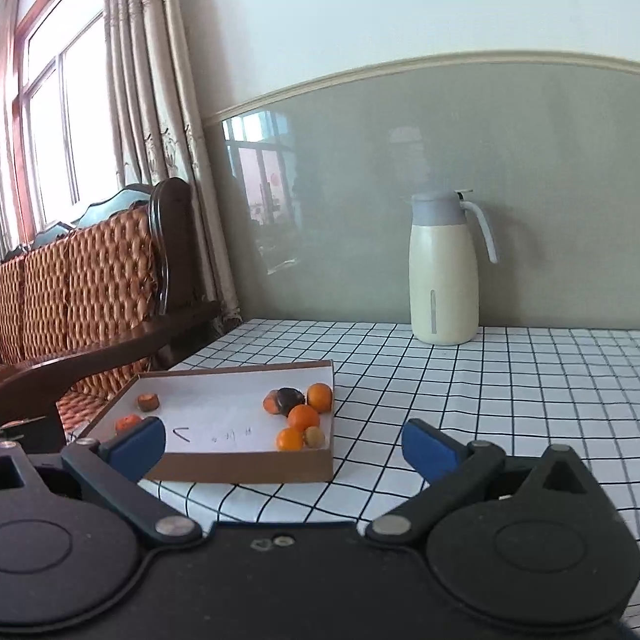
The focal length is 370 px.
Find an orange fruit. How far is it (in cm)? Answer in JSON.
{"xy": [303, 416], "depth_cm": 43.6}
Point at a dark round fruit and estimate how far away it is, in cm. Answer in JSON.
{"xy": [289, 396], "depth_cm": 47.8}
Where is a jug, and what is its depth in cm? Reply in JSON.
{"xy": [442, 261], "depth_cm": 57.1}
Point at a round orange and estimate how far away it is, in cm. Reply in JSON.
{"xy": [319, 394], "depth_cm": 47.4}
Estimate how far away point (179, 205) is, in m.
0.861
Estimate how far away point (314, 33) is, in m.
0.642
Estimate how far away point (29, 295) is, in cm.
127.6
